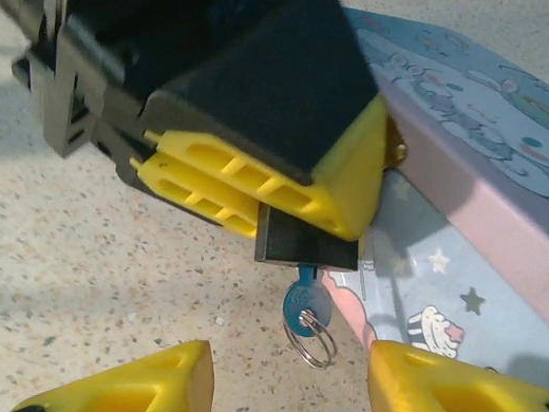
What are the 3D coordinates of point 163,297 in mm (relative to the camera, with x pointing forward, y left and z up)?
(200, 54, -44)

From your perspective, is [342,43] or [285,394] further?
[285,394]

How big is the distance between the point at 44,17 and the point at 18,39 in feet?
1.143

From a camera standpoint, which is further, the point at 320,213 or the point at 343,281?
the point at 343,281

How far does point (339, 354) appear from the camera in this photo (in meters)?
0.181

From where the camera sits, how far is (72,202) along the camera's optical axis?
0.792 ft

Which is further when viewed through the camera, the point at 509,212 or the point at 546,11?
the point at 546,11

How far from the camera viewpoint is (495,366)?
0.328ft

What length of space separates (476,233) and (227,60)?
0.244ft

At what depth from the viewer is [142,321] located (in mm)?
192

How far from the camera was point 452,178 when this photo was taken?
0.353 ft

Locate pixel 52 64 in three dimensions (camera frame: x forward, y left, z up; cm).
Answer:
(9.7, 5.2, 3.3)

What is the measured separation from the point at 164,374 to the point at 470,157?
0.293 feet

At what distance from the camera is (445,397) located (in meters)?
0.071

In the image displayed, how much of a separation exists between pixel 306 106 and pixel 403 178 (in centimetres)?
4.8

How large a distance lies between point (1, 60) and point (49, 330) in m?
0.268

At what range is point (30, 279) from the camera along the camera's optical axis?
0.680 feet

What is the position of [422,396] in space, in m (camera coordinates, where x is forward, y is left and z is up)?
(0.065, -0.024, -0.031)

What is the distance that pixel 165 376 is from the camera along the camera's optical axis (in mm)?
74

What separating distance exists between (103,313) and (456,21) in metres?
0.398

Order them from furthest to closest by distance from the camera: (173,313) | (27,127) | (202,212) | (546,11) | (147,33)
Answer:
1. (546,11)
2. (27,127)
3. (173,313)
4. (202,212)
5. (147,33)

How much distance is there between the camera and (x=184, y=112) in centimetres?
8.2

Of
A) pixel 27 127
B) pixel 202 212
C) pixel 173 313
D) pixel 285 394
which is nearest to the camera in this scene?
pixel 202 212
